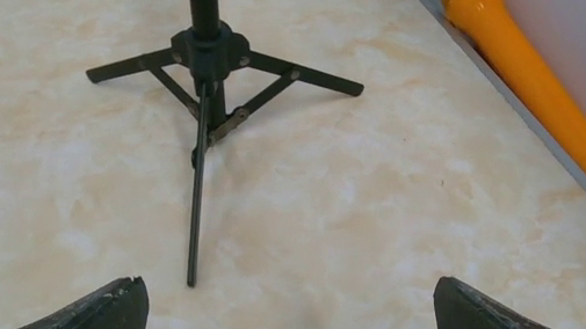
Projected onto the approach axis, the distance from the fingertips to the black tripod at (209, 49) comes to 15.5 centimeters.
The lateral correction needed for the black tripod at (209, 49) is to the left.
